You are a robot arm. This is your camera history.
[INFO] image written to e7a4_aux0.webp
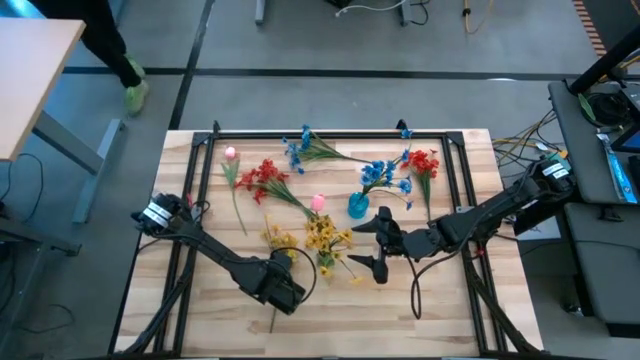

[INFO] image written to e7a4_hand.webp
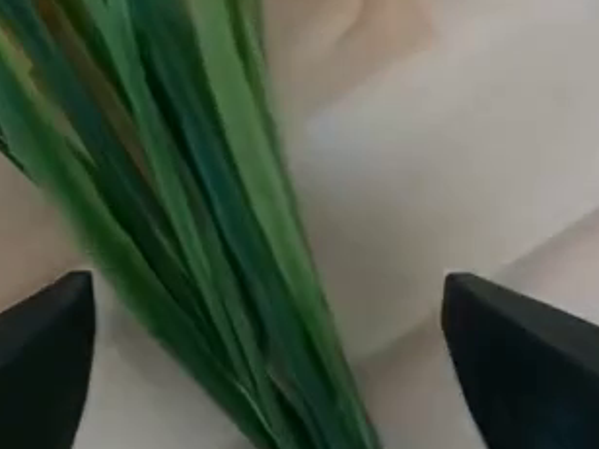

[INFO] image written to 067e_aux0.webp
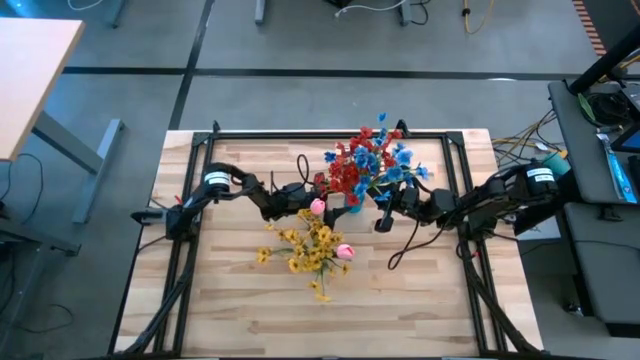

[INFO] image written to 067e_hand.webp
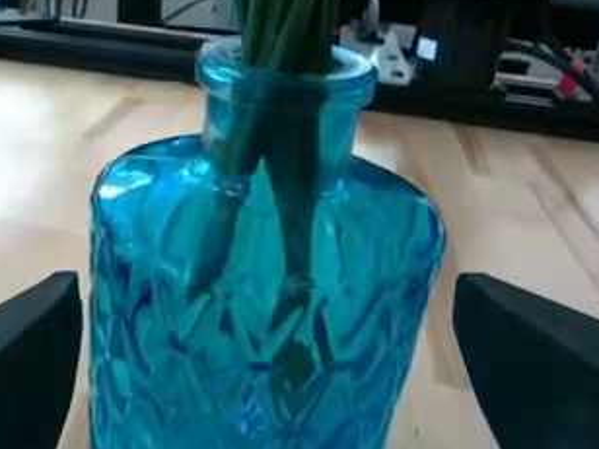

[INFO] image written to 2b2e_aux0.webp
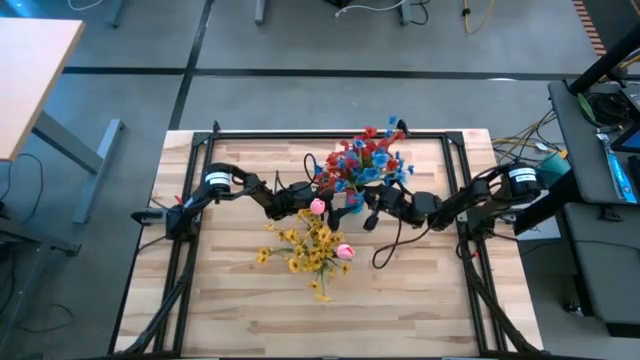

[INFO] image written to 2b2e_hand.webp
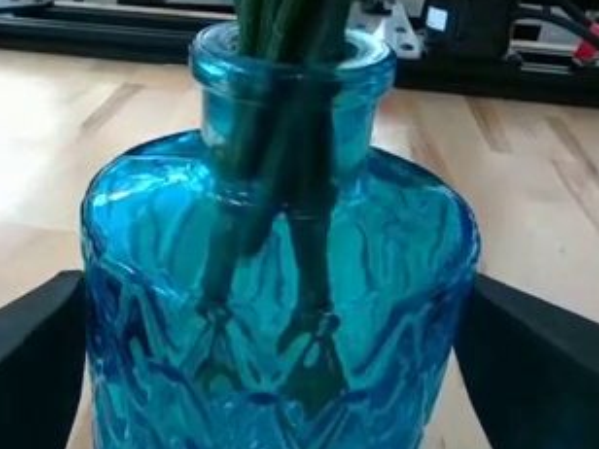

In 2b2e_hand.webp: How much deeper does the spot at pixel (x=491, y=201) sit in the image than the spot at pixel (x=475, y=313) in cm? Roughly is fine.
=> The front-to-back separation from the spot at pixel (x=475, y=313) back to the spot at pixel (x=491, y=201) is 19 centimetres.
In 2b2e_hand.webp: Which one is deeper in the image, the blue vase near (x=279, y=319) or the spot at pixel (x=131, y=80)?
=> For the spot at pixel (x=131, y=80) versus the blue vase near (x=279, y=319), the deeper object is the spot at pixel (x=131, y=80).
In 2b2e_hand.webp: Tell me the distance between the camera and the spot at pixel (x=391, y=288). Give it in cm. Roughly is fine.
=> In camera coordinates, the spot at pixel (x=391, y=288) has a depth of 9 centimetres.
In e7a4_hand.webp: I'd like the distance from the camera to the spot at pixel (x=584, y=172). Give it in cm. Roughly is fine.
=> By my estimate, the spot at pixel (x=584, y=172) is 12 centimetres from the camera.
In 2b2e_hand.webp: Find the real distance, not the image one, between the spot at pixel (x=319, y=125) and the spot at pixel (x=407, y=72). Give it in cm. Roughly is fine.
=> A straight line from the spot at pixel (x=319, y=125) to the spot at pixel (x=407, y=72) would be 36 centimetres long.
